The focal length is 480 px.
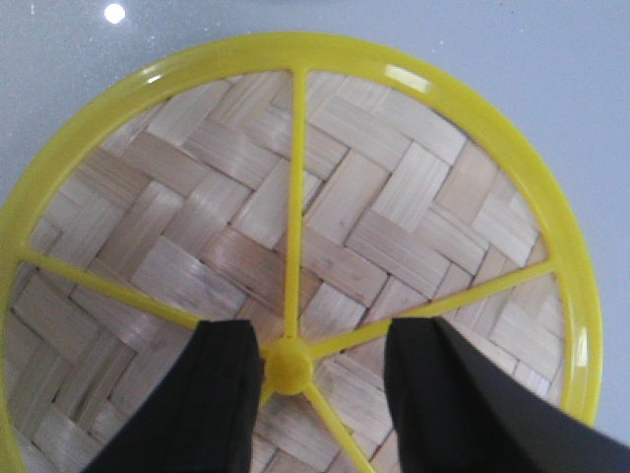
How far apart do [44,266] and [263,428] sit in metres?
0.087

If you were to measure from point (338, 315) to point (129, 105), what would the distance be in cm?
10.0

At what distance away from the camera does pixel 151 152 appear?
16.2cm

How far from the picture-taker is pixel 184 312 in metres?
0.149

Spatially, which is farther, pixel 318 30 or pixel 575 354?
pixel 318 30

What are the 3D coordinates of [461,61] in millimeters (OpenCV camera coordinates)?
(60, -65, 194)

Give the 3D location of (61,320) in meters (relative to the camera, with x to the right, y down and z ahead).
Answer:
(-0.080, 0.030, 0.156)

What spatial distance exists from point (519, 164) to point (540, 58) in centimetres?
5.6

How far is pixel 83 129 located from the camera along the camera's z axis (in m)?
0.167

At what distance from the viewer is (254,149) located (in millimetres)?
159

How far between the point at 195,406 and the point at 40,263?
0.106m

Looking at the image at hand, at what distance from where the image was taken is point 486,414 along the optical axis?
7.6 centimetres

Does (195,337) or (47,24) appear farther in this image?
(47,24)

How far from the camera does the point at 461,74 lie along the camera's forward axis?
0.194 m

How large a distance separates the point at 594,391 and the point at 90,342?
170mm

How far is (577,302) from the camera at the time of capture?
0.560 ft

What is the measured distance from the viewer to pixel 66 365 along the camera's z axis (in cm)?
15.4

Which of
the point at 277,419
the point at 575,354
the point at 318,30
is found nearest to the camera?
the point at 277,419

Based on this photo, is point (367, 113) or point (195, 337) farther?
point (367, 113)

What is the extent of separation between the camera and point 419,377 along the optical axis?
90mm

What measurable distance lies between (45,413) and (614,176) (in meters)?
0.225

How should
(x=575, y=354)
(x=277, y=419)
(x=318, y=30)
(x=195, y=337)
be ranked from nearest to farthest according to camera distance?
(x=195, y=337) → (x=277, y=419) → (x=575, y=354) → (x=318, y=30)

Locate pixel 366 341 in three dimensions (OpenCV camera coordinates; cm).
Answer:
(1.7, 3.6, 15.0)
